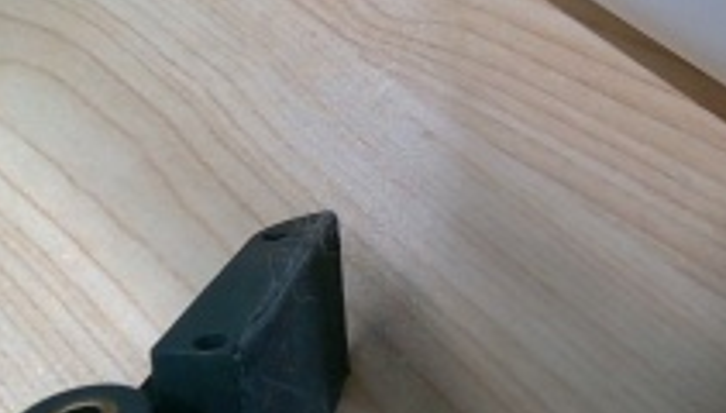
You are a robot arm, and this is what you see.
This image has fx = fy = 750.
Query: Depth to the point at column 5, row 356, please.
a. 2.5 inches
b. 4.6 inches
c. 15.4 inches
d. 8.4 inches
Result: b
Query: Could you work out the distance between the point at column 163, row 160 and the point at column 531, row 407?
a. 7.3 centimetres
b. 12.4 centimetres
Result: a
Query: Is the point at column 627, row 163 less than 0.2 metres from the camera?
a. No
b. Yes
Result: b
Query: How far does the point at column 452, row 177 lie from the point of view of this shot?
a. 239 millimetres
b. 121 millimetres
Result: b
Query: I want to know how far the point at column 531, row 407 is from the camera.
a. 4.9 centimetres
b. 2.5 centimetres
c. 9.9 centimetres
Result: c
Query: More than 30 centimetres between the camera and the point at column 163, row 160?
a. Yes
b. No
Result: b
